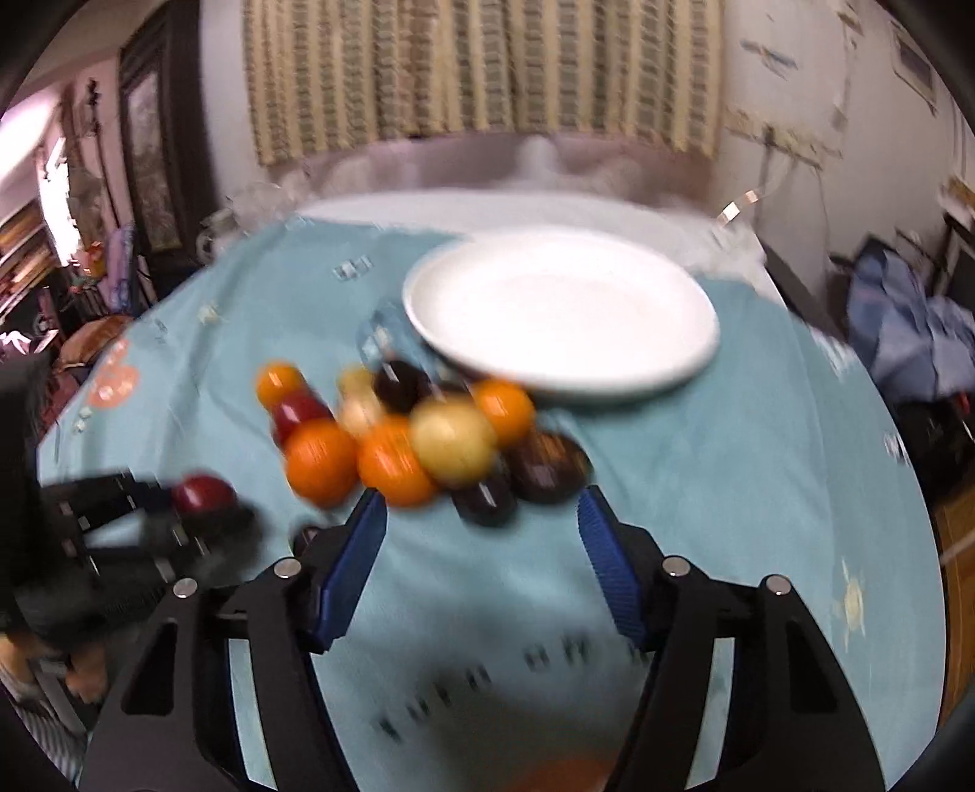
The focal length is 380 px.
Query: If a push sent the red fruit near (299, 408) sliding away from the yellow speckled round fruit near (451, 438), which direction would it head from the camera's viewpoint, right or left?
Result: left
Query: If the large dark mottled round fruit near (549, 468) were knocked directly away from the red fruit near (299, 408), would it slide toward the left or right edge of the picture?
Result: right
